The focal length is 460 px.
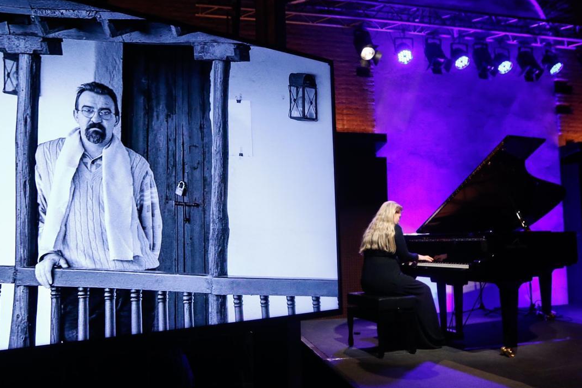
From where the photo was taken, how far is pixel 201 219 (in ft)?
7.47

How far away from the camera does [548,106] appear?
294 inches

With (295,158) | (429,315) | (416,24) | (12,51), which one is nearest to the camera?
(12,51)

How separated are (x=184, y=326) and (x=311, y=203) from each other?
0.90 meters

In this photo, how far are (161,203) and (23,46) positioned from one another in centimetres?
85

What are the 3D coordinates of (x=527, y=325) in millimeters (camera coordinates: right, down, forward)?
(2723, 1509, 5242)

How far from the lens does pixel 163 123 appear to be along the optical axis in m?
2.27

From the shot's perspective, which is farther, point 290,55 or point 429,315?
point 429,315

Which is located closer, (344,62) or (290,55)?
(290,55)

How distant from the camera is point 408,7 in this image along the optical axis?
21.8 feet

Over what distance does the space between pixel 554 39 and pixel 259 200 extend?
6925mm

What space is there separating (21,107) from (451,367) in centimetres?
338

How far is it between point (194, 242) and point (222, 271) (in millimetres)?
202

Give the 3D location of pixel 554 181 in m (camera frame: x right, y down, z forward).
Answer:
(4.13, -0.20, 7.17)

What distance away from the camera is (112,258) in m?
2.04

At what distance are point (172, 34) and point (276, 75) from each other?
56cm

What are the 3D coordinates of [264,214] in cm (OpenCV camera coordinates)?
(-14, 11, 239)

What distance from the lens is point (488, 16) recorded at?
677 cm

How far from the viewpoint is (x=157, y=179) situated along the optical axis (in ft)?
7.22

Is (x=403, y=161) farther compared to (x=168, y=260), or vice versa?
(x=403, y=161)

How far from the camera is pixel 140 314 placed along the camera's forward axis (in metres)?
2.09

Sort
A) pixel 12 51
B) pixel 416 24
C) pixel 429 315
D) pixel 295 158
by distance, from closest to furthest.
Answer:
pixel 12 51, pixel 295 158, pixel 429 315, pixel 416 24

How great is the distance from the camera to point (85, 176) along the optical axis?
6.66 feet
